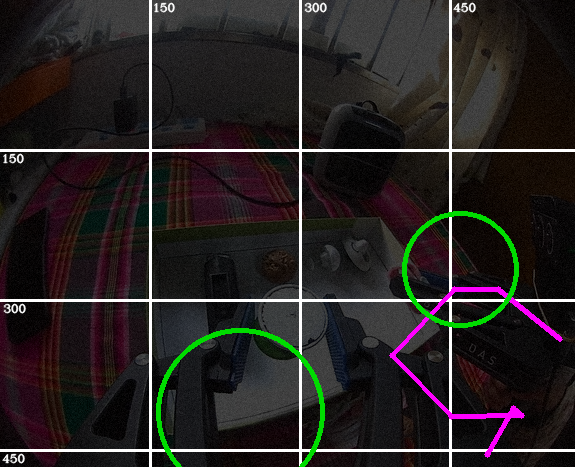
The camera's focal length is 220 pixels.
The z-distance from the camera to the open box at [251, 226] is 188 mm.
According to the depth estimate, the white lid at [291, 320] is 97 mm from the camera.
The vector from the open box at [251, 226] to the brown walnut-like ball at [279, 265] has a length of 42 mm.
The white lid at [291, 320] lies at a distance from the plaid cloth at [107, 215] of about 234 mm.
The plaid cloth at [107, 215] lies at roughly 187 mm from the camera.
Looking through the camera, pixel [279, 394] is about 130 mm away.
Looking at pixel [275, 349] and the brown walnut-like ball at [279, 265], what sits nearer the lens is pixel [275, 349].
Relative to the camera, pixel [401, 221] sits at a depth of 332 mm.
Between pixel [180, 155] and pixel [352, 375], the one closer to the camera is pixel [352, 375].
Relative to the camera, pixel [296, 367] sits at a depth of 147 mm.
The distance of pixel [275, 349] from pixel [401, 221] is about 318 mm.
